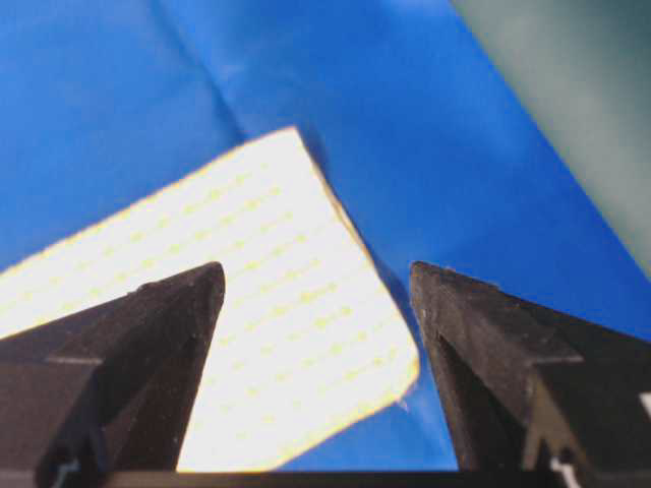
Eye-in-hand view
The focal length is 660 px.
Tell me how far into the scene the spot at pixel (402, 343) sits, measured from the camera. (Unit: metres)
Answer: 0.286 meters.
Tell me how far into the scene the spot at pixel (329, 71) sits, measured from the camera. (Unit: metres)
Answer: 0.340 meters.
Tell me how far into the scene the spot at pixel (509, 51) sits, measured from the camera. (Unit: metres)
Answer: 0.325 meters.
Tell me how far into the scene the spot at pixel (235, 220) sits, measured from the camera. (Unit: metres)
Answer: 0.312 meters.
Tell me how far into the scene the spot at pixel (397, 127) sits, measured from the camera. (Unit: metres)
Answer: 0.325 meters.
Tell me how far into the scene the spot at pixel (426, 363) sits, measured from the camera. (Unit: metres)
Answer: 0.284 meters.
Could you work out the distance between the spot at pixel (235, 220) and the spot at pixel (509, 51) in metres?
Answer: 0.158 meters.
Find the real distance, not the image one, between the spot at pixel (402, 343) and the spot at pixel (397, 127). (Unit: metres)
Answer: 0.108 meters.
